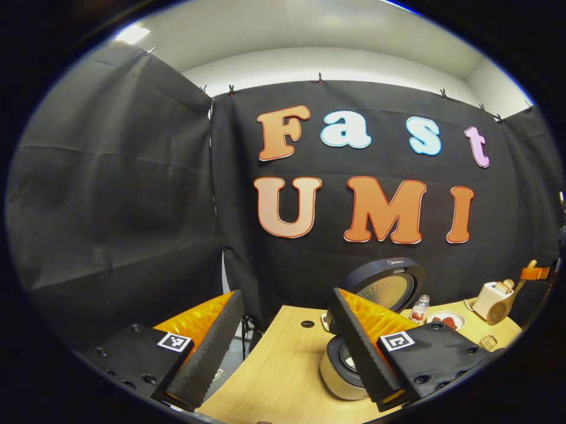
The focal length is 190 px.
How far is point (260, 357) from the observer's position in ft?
1.48

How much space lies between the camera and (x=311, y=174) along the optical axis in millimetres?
835

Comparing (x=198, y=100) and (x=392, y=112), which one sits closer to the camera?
(x=392, y=112)

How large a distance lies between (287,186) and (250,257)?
498mm

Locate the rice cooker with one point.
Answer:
(341, 374)

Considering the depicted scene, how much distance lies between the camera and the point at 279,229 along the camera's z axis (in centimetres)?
90.1

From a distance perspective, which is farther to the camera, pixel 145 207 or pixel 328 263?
pixel 328 263

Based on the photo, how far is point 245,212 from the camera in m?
1.01

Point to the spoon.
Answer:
(519, 285)

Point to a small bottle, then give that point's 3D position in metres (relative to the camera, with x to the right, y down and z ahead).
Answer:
(421,308), at (0.522, 0.412, 0.479)

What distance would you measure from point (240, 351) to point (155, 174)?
4.862 ft

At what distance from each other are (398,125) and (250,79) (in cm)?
94.6

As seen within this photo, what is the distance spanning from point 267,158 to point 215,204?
1.338 feet

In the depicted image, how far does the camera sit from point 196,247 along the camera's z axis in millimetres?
800

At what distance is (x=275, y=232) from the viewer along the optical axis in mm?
909

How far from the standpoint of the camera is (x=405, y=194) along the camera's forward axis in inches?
27.24

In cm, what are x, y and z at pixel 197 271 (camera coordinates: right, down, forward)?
(-40.2, 31.7, 78.1)

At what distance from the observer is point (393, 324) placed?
79 mm

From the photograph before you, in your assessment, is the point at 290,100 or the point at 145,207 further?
the point at 290,100

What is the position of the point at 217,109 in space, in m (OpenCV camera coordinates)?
(-0.414, -0.733, 0.977)
